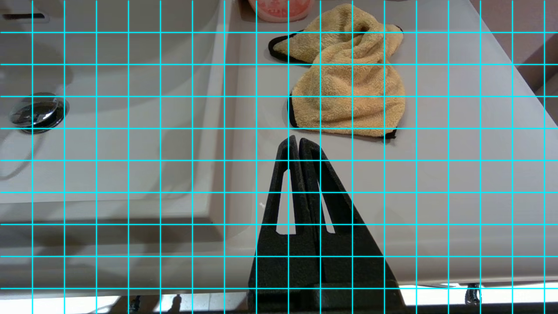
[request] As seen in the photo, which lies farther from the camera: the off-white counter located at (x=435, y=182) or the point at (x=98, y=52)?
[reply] the point at (x=98, y=52)
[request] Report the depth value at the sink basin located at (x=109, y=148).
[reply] about 0.359 m
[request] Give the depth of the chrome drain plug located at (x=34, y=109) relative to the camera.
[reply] about 0.412 m
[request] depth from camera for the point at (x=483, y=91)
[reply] about 0.340 m
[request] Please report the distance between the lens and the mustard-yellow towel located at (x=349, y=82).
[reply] about 0.306 m
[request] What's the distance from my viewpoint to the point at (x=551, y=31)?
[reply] about 0.603 m
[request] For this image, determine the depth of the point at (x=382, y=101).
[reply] about 0.307 m
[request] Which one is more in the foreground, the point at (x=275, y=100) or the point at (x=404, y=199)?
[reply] the point at (x=404, y=199)
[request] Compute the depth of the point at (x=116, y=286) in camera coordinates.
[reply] about 0.239 m
